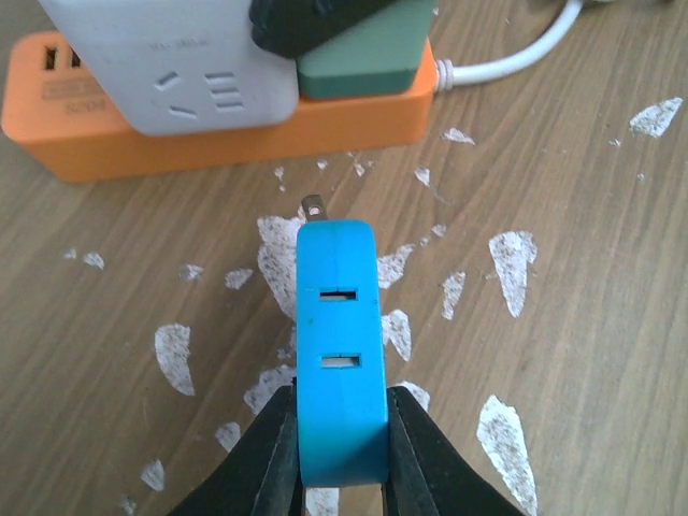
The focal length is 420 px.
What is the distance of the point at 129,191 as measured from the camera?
0.17 m

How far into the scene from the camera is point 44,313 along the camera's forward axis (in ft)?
0.52

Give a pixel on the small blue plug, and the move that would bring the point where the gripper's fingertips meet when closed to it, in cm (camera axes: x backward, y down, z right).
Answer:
(340,355), offset (1.7, -1.7, -0.1)

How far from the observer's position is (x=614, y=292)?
15.6 centimetres

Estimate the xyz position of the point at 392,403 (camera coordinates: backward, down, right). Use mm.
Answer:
(-86, 29, 10)

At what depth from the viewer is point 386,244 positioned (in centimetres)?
16.4

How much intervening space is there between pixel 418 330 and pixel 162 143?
118 millimetres

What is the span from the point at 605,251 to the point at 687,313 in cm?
3.5

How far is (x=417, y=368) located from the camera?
14.9 centimetres

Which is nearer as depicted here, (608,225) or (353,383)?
(353,383)

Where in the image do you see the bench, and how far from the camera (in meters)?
[603,323], 0.153 meters

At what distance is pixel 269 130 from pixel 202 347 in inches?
3.30

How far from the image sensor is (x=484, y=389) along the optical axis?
14.6 centimetres

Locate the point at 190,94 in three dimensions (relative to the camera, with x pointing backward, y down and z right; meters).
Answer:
(-0.122, -0.049, -0.044)

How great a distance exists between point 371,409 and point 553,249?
0.391 feet

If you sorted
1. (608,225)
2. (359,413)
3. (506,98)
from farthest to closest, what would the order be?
(506,98)
(608,225)
(359,413)

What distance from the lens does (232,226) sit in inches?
6.62

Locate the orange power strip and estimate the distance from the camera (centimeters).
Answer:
(226,148), 16.6 centimeters

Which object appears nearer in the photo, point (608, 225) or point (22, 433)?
point (22, 433)

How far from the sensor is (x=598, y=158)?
0.573 feet
